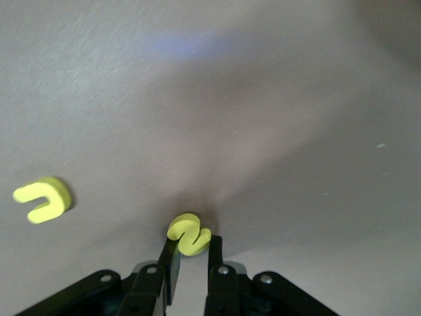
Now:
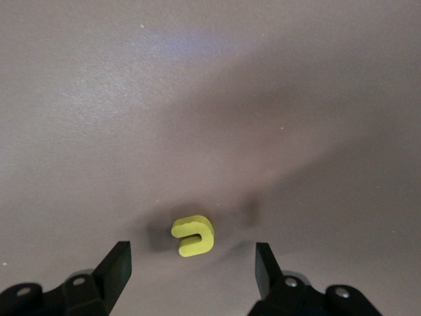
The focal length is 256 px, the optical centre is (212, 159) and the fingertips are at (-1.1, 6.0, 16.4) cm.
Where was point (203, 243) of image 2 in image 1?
[51, 207]
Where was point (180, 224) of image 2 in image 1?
[23, 187]
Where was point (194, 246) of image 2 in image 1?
[42, 211]
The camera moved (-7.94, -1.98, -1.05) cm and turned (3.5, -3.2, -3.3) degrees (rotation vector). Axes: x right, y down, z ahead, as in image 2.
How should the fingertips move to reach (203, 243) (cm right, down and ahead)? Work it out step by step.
Match in image 1: (51, 207)
Lens distortion: small
Corrected for the turn = (51, 207) rotated by (-3.5, 3.2, 3.3) degrees = (66, 213)
Parallax in x = 66 − 203 = -137 px
Pixels from centre = 66 − 212 = -146 px
Depth = (focal length × move right − pixels from centre × move ahead) ÷ parallax = (256 × (-7.94) − (-146) × (-1.05)) ÷ (-137) = (-2032.64 − 153.3) ÷ (-137) = -2185.94 ÷ (-137) = 16.0 cm
Right of the camera = (x − centre x) × depth ÷ focal length = (203 − 212) × 16.0 ÷ 256 = -0.6 cm
Down from the camera = (y − centre y) × depth ÷ focal length = (243 − 159) × 16.0 ÷ 256 = 5.2 cm
Offset = (right, down, depth) − fingertips = (-0.6, 5.2, 16.0) − (-1.1, 6.0, 16.4) = (0.5, -0.8, -0.4) cm
Between the fingers? yes
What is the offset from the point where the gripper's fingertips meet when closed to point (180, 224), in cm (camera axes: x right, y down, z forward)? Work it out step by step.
Match in image 1: (23, 187)
Lens distortion: small
Corrected for the turn = (23, 187) rotated by (-3.5, 3.2, 3.3) degrees = (41, 191)
Parallax in x = 41 − 180 = -139 px
Pixels from centre = 41 − 212 = -171 px
Depth = (focal length × move right − pixels from centre × move ahead) ÷ parallax = (256 × (-7.94) − (-171) × (-1.05)) ÷ (-139) = (-2032.64 − 179.55) ÷ (-139) = -2212.19 ÷ (-139) = 15.9 cm
Right of the camera = (x − centre x) × depth ÷ focal length = (180 − 212) × 15.9 ÷ 256 = -2.0 cm
Down from the camera = (y − centre y) × depth ÷ focal length = (224 − 159) × 15.9 ÷ 256 = 4.0 cm
Offset = (right, down, depth) − fingertips = (-2.0, 4.0, 15.9) − (-1.1, 6.0, 16.4) = (-0.9, -2.0, -0.5) cm
Between the fingers? no
